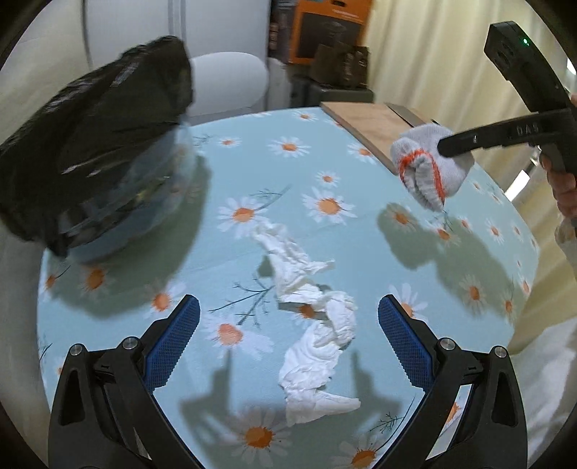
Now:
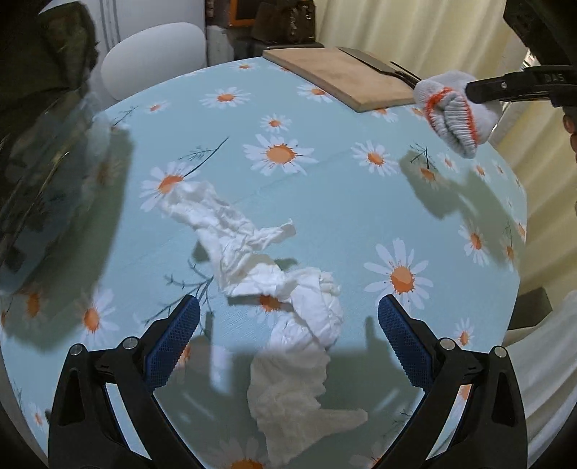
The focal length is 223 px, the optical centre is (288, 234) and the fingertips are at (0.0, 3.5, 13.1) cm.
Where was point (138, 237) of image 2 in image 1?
[213, 248]
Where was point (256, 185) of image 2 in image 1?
[308, 228]
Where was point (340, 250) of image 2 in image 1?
[362, 284]
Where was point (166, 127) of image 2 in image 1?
[239, 164]
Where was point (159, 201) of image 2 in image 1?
[234, 226]
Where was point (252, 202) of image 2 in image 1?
[304, 241]
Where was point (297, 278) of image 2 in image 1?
[331, 295]
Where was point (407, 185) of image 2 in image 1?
[423, 242]
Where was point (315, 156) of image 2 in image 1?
[355, 211]
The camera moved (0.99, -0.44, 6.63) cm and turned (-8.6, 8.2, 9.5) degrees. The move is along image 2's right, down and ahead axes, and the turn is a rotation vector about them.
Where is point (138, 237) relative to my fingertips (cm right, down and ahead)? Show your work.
In image 1: (213, 248)
Lens distortion: too large to triangulate
Depth by eye ≈ 14.6 cm
Right of the camera ≈ -11.7 cm
Down from the camera ≈ 0.2 cm
From the fingertips = (right, down, depth) − fingertips = (-11.7, 0.2, 14.6) − (0.0, 3.5, 13.1) = (-11.7, -3.3, 1.5) cm
Between the fingers? no
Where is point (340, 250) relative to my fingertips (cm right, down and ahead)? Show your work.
In image 1: (362, 284)
Lens distortion: too large to triangulate
Depth by eye ≈ 16.3 cm
Right of the camera = (x − centre x) × depth ÷ focal length = (340 − 288) × 16.3 ÷ 223 = 3.8 cm
Down from the camera = (y − centre y) × depth ÷ focal length = (250 − 234) × 16.3 ÷ 223 = 1.2 cm
From the fingertips = (right, down, depth) − fingertips = (3.8, 1.2, 16.3) − (0.0, 3.5, 13.1) = (3.8, -2.3, 3.2) cm
Between the fingers? no
